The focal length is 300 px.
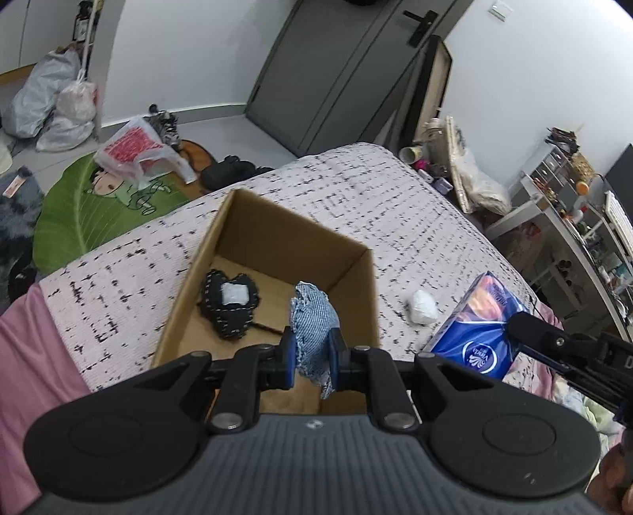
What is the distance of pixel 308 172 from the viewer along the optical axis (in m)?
0.505

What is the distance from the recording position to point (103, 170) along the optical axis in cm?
83.0

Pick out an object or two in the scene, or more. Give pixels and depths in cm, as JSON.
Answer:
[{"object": "stitched pouch", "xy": [230, 303], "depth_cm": 25.9}, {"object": "cardboard box", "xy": [273, 254], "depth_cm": 30.8}, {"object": "tissue pack", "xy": [481, 321], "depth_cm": 15.4}, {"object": "bed", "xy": [415, 222], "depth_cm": 59.2}]

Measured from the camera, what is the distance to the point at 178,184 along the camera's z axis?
37.65 inches

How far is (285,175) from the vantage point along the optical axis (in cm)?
46.7

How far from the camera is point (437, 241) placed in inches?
23.27

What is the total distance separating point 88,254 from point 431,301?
0.435 meters

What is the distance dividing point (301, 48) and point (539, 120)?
1.179 metres

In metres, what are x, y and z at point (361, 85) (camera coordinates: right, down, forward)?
(0.221, -0.829, 1.178)

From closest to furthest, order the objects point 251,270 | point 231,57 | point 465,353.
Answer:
point 465,353 < point 251,270 < point 231,57

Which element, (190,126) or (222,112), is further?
(222,112)

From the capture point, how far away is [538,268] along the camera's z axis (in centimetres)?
94.3

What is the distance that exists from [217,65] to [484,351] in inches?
59.29

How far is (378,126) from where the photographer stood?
1.237m

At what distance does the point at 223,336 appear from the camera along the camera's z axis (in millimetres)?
257

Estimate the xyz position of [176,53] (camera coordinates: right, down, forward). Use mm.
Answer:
(-572, -874, 894)

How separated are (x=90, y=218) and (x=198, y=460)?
95.5 cm

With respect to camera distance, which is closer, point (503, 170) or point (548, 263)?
point (548, 263)
